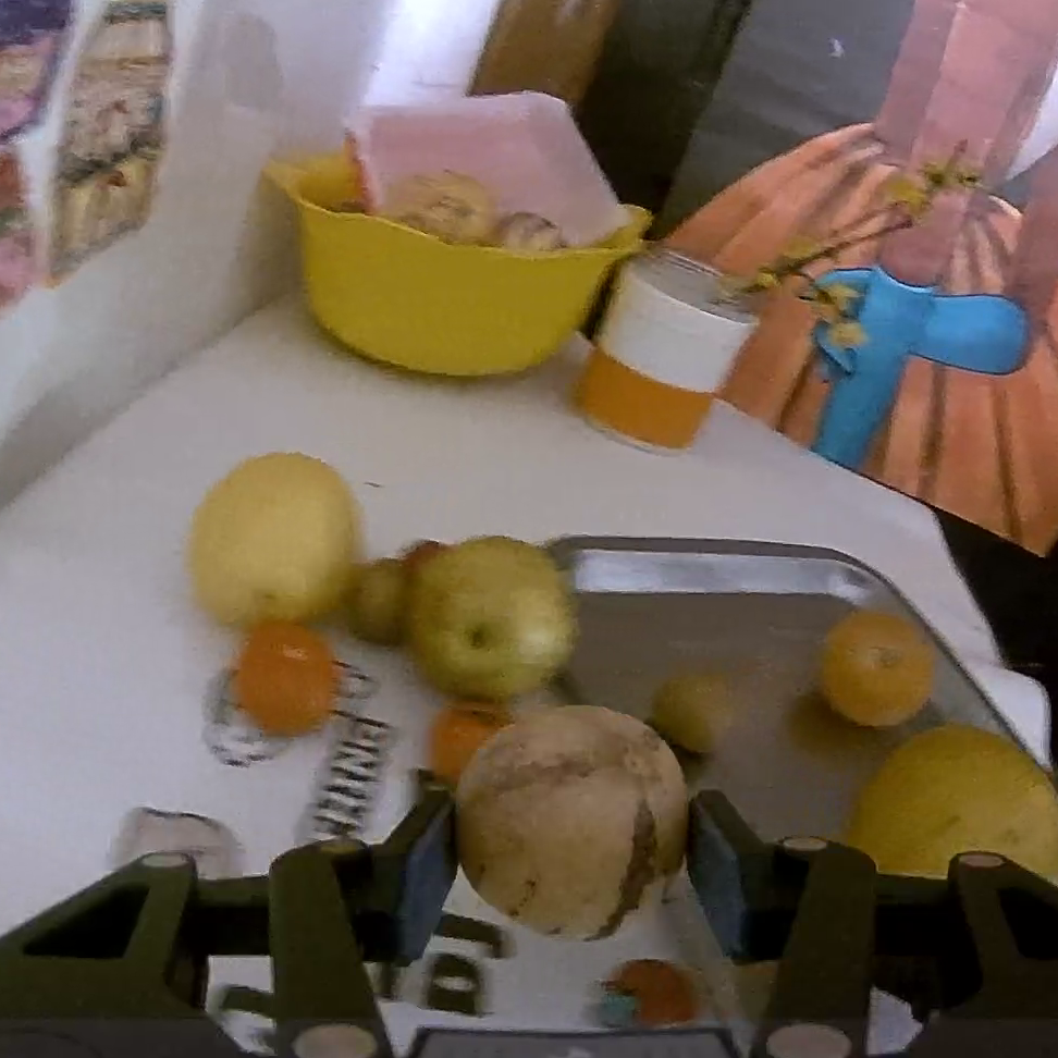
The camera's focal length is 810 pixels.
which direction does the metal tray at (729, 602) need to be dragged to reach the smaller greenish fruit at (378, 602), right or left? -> Left
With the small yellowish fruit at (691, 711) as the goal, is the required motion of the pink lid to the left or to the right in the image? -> Right
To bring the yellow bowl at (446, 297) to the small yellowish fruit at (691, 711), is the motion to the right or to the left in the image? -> Right
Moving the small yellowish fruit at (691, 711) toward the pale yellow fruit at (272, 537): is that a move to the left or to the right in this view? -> Left
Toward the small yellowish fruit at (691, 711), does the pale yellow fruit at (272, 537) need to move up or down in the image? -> Down
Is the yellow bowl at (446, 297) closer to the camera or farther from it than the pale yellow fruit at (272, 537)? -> Farther
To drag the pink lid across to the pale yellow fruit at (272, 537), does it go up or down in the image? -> Down
